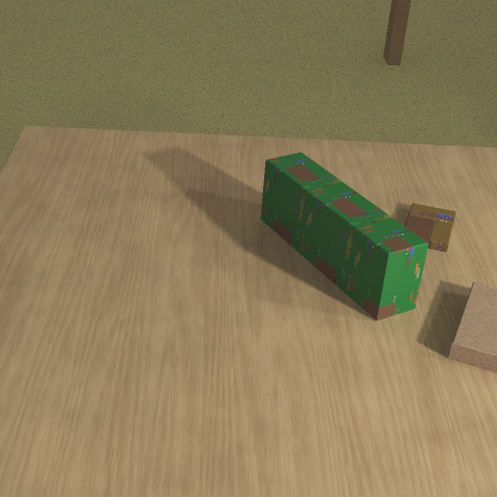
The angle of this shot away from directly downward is 58 degrees.
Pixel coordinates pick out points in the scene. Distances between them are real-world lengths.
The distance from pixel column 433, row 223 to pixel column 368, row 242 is 6in.
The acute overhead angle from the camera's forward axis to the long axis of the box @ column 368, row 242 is 33 degrees.
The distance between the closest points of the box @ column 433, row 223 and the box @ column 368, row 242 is 2in.
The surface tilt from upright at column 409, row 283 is 0 degrees.
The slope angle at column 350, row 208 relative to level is 0 degrees.
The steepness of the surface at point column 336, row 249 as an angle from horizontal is 90 degrees.
